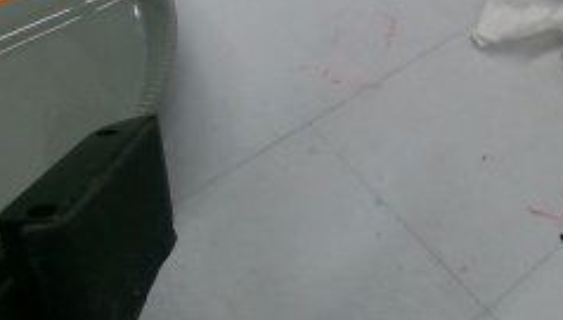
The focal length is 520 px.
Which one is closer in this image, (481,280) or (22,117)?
(481,280)

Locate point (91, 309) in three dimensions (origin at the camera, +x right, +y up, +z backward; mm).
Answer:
(-26, -21, -74)

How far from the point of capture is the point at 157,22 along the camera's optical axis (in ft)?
0.721

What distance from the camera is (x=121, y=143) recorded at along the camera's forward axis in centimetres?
9.0

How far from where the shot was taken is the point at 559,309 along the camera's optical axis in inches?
5.80

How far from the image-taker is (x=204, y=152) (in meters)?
0.194

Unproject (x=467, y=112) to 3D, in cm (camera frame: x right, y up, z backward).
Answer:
(7.2, 1.8, -19.3)

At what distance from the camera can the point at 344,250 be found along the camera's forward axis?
166 millimetres

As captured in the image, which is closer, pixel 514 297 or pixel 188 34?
pixel 514 297

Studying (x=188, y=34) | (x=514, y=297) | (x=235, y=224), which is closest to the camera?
(x=514, y=297)

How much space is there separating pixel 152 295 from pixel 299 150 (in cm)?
7.1

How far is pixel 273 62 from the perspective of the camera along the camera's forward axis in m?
0.217

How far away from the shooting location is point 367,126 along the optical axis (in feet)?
0.636

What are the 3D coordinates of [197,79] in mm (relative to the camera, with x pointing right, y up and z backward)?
(-33, 32, -216)

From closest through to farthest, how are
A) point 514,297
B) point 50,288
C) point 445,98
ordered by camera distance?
point 50,288 → point 514,297 → point 445,98

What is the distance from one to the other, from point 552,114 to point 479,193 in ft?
0.159

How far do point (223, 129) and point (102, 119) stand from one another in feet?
0.152

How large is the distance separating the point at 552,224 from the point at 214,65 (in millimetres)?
144

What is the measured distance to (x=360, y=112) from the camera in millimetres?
198

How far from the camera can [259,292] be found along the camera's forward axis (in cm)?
16.1

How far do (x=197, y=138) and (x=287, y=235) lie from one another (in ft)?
0.177

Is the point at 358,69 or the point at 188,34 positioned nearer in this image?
the point at 358,69

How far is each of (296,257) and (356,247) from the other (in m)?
0.020
